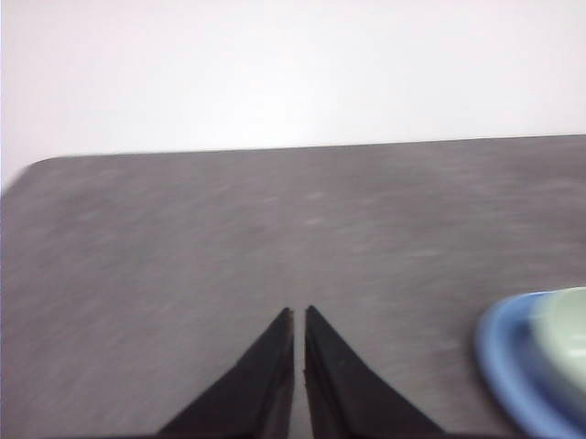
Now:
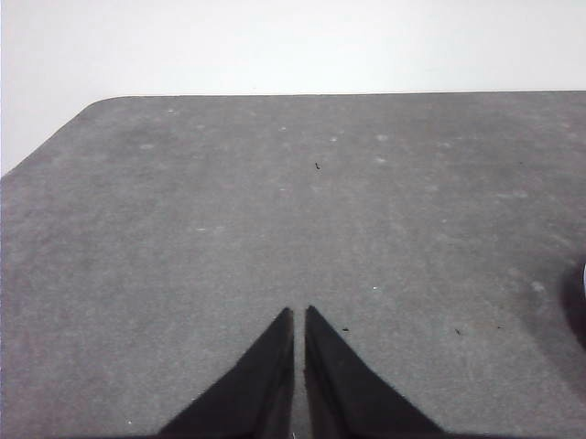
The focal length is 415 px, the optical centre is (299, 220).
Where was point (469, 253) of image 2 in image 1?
[392, 315]
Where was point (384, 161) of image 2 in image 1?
[317, 222]
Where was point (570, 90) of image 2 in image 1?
[474, 139]
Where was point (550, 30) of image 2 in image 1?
[454, 91]
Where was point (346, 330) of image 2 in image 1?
hidden
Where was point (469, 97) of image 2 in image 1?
[389, 149]
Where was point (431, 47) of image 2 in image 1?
[354, 106]
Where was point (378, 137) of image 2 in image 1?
[310, 196]
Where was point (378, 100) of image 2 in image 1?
[310, 154]
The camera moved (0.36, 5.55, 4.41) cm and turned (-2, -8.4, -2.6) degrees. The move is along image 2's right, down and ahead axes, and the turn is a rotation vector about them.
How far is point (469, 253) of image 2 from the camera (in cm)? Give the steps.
In image 1: (392, 315)
Lens distortion: small
With the camera's turn undone = (392, 315) rotated by (2, 8.4, 2.6) degrees = (453, 309)
Shift in y = 309 − 253 = 56 px
Pixels from centre = 309 − 220 = 89 px
Depth = (focal length × move down − pixels from centre × move ahead) ÷ shift = (415 × 5.55 − 89 × 4.41) ÷ 56 = (2303.25 − 392.49) ÷ 56 = 1910.76 ÷ 56 = 34.1 cm
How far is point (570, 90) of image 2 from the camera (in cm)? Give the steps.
In image 1: (474, 139)
Lens distortion: small
With the camera's turn undone = (474, 139) rotated by (2, 8.4, 2.6) degrees = (557, 127)
Shift in y = 127 − 90 = 37 px
Pixels from centre = 127 − 220 = -93 px
Depth = (focal length × move down − pixels from centre × move ahead) ÷ shift = (415 × 5.55 − (-93) × 4.41) ÷ 37 = (2303.25 − (-410.13)) ÷ 37 = 2713.38 ÷ 37 = 73.3 cm
